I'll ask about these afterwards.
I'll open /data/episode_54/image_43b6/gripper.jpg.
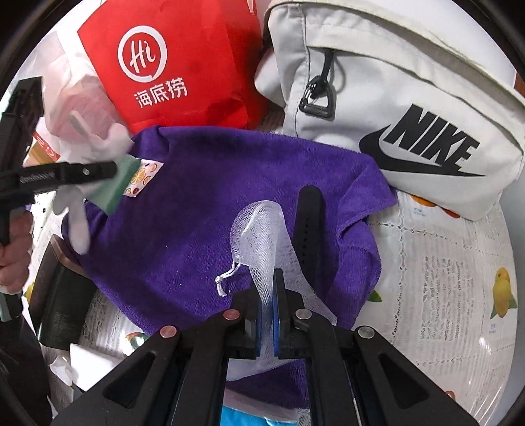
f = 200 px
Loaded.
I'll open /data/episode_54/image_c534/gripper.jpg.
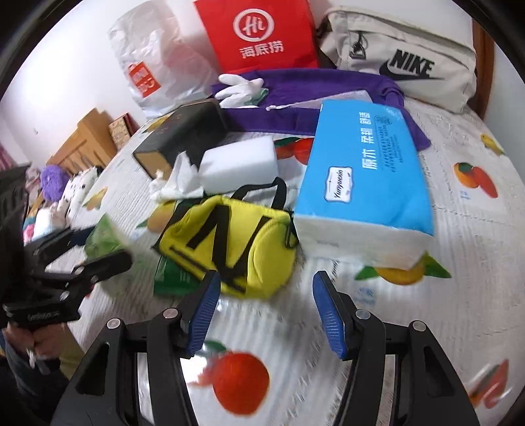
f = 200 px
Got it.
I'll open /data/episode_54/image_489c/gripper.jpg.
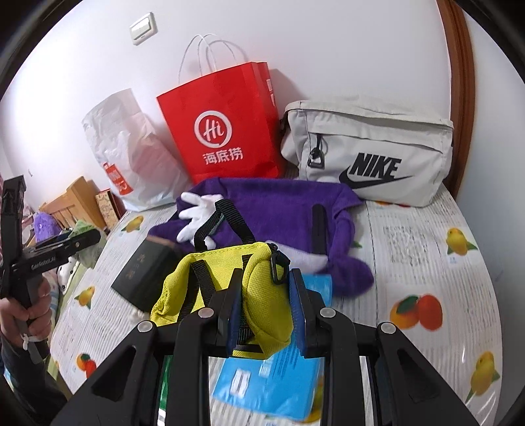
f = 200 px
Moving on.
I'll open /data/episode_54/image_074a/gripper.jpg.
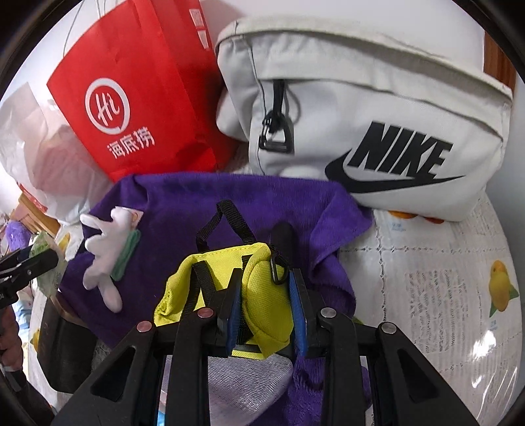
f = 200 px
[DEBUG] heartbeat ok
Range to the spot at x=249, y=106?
It's 170 millimetres away.
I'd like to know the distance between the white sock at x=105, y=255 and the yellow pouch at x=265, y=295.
That's roughly 207 millimetres.
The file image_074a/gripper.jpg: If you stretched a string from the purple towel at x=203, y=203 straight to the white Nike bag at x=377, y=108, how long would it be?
I get 204 millimetres.
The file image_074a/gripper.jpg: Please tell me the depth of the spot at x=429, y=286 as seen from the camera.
Looks like 134 millimetres.
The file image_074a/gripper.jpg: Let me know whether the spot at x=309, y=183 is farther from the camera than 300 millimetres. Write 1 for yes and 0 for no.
0
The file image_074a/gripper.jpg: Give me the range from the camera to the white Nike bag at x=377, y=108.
Roughly 115 millimetres from the viewpoint.
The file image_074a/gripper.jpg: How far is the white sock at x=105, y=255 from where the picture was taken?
182 millimetres or so.
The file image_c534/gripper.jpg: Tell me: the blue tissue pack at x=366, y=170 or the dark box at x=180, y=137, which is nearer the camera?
The blue tissue pack is nearer the lens.
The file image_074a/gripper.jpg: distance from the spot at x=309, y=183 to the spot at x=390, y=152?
It comes to 80 millimetres.
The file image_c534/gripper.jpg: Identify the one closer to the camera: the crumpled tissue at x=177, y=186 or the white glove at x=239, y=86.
The closer one is the crumpled tissue.
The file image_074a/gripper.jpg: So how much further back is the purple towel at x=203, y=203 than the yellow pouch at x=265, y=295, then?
The gap is 124 millimetres.
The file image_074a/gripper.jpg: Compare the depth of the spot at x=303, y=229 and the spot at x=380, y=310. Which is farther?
the spot at x=303, y=229
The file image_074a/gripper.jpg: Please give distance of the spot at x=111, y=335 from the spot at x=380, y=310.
Straight line: 264 millimetres.
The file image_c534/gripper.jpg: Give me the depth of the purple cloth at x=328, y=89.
It's about 310 millimetres away.
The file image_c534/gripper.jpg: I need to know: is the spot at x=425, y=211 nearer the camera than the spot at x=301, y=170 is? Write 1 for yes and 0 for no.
1
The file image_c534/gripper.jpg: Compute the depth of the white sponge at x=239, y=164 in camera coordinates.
Somewhere near 187 millimetres.
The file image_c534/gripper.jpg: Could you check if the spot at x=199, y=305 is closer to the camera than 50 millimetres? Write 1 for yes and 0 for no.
0
